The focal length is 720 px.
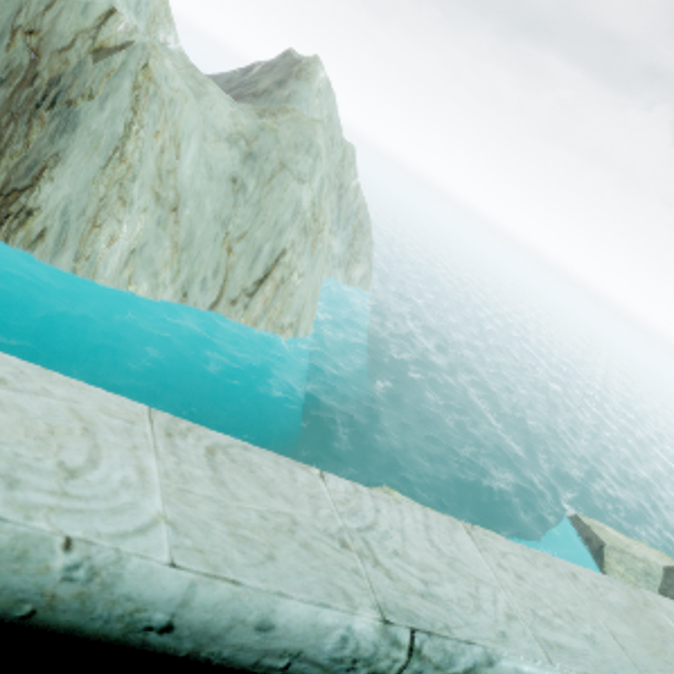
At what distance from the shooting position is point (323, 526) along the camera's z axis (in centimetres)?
102

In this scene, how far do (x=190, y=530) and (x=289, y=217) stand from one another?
24.2m

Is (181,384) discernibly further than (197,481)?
Yes

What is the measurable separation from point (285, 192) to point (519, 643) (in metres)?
23.8

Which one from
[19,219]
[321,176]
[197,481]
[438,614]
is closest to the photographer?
[197,481]

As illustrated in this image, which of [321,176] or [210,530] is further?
[321,176]

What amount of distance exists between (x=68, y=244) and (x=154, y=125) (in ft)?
13.4

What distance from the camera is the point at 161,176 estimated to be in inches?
816

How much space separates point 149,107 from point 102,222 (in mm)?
3374

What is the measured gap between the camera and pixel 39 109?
18820 millimetres

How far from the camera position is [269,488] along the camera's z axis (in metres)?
1.02

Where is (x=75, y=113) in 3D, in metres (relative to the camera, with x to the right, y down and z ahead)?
(-6.98, -5.83, 18.96)

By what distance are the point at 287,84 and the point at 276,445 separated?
56.6 feet

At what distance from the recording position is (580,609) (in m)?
1.30

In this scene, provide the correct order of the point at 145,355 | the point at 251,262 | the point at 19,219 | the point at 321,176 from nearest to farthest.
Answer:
the point at 19,219, the point at 145,355, the point at 251,262, the point at 321,176

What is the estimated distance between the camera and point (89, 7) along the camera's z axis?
19.2 metres

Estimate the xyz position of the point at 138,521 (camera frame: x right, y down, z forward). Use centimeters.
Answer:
(-23, 21, 78)

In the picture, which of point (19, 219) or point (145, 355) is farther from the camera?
point (145, 355)

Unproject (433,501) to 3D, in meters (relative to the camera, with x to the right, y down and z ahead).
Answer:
(6.86, 12.21, 52.86)

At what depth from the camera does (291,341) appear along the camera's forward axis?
26.2 metres

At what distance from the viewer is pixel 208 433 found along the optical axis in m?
1.06

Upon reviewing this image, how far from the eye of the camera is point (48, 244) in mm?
19085

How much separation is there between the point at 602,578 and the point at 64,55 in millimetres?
20680
